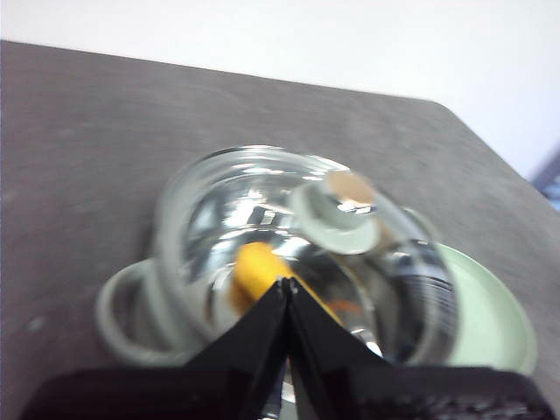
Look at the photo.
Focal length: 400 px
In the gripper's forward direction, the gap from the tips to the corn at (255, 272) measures 14.1 cm.
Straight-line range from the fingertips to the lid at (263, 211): 25.8 cm.
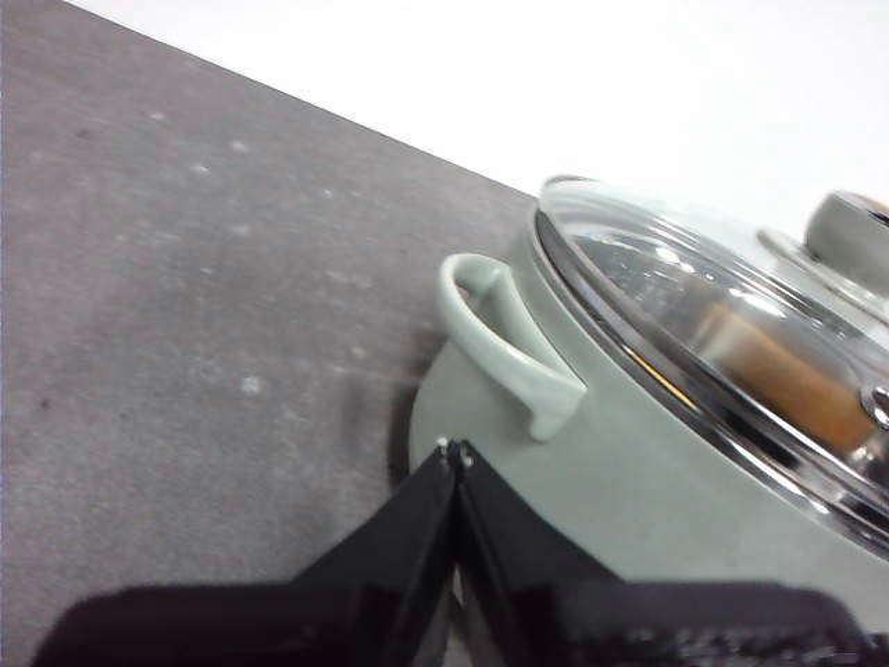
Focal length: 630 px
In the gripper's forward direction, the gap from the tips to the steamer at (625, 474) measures 4.3 cm.
